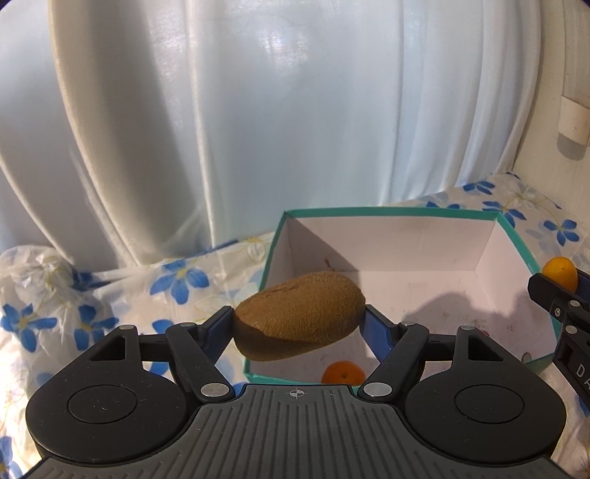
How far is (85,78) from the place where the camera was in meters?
0.197

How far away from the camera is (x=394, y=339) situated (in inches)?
3.83

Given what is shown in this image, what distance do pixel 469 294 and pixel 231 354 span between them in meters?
0.323

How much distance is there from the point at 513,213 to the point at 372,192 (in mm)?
319

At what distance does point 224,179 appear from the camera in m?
0.351

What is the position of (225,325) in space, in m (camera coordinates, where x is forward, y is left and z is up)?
(0.120, 0.032, -0.037)

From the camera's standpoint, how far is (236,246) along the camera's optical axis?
1.413 ft

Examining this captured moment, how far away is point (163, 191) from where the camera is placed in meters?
0.347

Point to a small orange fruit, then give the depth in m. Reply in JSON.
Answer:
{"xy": [343, 372], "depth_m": 0.243}

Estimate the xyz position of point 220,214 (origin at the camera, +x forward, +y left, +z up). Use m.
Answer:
(0.386, 0.107, 0.042)

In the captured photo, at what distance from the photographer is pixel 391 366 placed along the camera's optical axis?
70 millimetres

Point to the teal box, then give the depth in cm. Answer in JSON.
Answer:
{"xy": [406, 213], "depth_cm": 31.0}

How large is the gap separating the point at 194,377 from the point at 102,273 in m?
0.441

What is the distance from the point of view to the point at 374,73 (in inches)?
12.84

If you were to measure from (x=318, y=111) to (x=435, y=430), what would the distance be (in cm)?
37.5

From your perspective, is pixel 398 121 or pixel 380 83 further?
pixel 398 121

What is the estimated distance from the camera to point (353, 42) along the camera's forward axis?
0.950ft

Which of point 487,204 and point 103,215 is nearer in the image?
point 103,215

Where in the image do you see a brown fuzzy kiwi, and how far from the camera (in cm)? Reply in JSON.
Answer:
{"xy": [299, 317], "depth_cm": 12.0}

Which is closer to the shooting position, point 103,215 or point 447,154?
point 103,215
